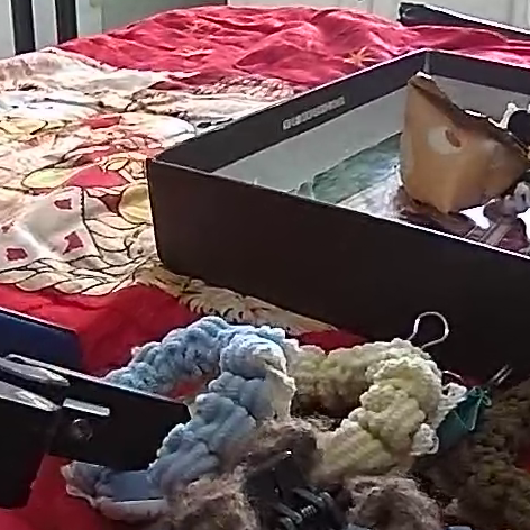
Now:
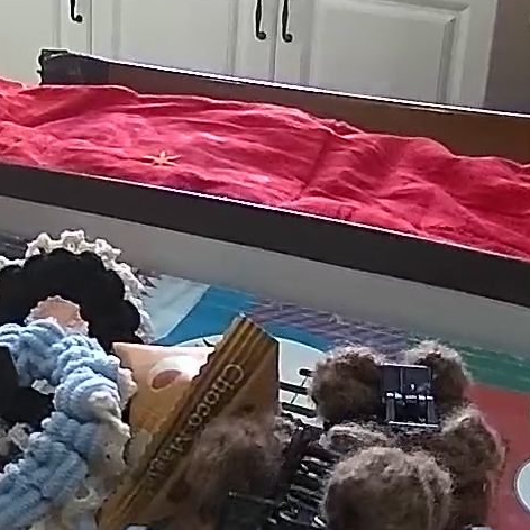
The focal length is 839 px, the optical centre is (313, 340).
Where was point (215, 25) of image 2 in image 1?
[492, 11]
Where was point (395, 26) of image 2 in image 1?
out of view
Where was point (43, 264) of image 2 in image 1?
out of view
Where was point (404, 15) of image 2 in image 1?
out of view
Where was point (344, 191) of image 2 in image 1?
out of view
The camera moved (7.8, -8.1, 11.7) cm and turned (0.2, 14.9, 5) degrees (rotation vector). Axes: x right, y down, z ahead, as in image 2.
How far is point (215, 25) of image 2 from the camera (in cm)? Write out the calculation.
In image 1: (492, 11)
Lens distortion: too large to triangulate
Estimated depth ≈ 167.5 cm
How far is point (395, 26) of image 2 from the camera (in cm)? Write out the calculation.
In image 1: out of view, so can't triangulate
Estimated depth ≈ 156.4 cm
